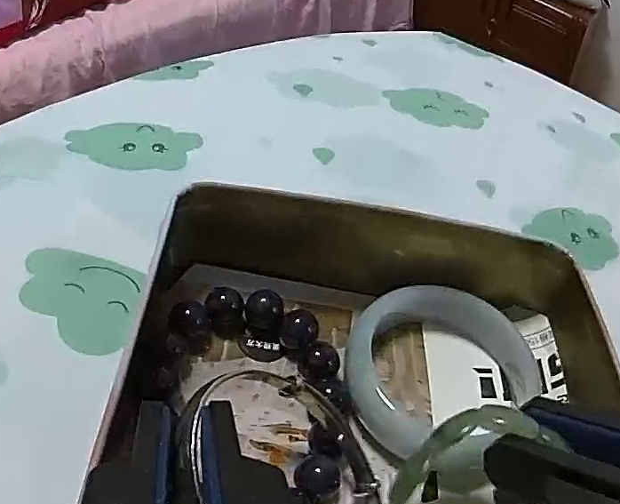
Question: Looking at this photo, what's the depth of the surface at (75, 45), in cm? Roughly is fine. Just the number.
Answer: 71

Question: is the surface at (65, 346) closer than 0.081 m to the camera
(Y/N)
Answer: N

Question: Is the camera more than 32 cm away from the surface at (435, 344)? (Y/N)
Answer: N

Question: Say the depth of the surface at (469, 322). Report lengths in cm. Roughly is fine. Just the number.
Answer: 20

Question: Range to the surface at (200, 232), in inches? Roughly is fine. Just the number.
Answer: 7

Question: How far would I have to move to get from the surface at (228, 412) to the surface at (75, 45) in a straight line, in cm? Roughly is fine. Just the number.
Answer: 76

